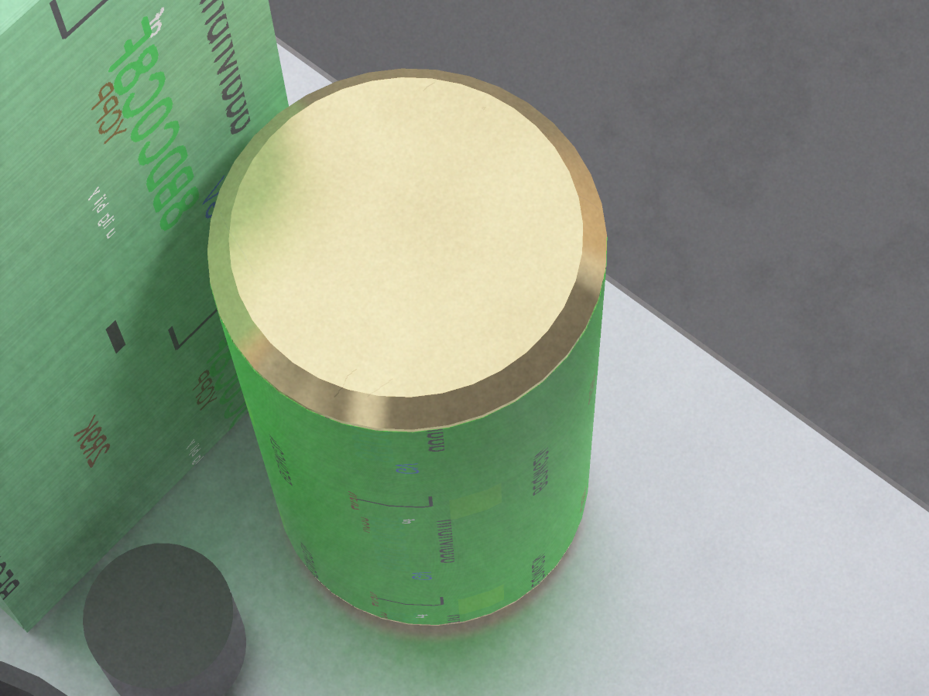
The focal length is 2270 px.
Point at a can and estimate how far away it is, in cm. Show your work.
Position in the image: (416, 336)
Edge pixels: (244, 399), (604, 289)
Span in pixels = sqrt((604 - 244)**2 + (399 - 289)**2) = 376 px
Actual span ~ 6.6 cm
Depth = focal length * actual span / span in pixels = 2270 * 6.6 / 376 = 39.8 cm
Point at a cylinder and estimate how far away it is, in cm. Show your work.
Position in the image: (164, 624)
Edge pixels: (83, 619), (241, 619)
Span in pixels = 241 - 83 = 158 px
Actual span ~ 3.1 cm
Depth = focal length * actual span / span in pixels = 2270 * 3.1 / 158 = 44.5 cm
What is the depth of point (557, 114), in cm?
124.5
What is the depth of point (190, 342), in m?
0.439
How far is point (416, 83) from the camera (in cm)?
38.1
